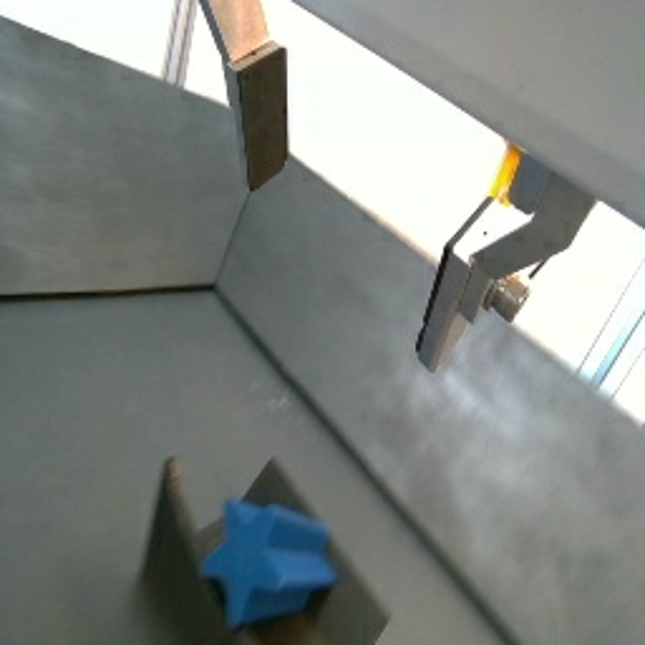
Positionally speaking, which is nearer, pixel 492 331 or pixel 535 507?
pixel 535 507

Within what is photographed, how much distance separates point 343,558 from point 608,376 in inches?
13.86

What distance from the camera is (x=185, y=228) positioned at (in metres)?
0.51

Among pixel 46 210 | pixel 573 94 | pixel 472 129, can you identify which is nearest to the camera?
pixel 573 94

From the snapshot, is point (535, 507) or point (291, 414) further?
point (291, 414)

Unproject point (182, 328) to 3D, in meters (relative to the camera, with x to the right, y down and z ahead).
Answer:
(-0.151, 0.003, 0.451)

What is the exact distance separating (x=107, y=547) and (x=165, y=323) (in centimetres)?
22.7

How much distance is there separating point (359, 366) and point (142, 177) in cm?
30.7

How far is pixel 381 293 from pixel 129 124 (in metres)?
0.34

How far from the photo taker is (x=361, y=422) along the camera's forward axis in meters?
0.42

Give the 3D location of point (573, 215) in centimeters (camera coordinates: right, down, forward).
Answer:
(5.8, -1.9, 8.8)

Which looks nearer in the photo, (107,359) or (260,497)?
(260,497)

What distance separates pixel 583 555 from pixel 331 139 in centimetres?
55.6

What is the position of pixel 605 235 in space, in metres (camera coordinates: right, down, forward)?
(0.344, -0.080, 0.461)

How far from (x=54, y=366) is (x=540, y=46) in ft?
1.25

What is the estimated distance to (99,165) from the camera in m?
0.43

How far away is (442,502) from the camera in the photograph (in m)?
0.38

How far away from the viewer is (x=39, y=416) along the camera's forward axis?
29.5cm

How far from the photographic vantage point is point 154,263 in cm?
47.3

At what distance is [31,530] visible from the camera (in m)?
0.24

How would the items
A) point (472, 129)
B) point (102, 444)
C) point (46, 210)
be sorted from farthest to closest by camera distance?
1. point (472, 129)
2. point (46, 210)
3. point (102, 444)

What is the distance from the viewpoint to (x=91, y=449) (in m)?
0.29

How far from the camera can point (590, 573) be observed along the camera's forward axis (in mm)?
332
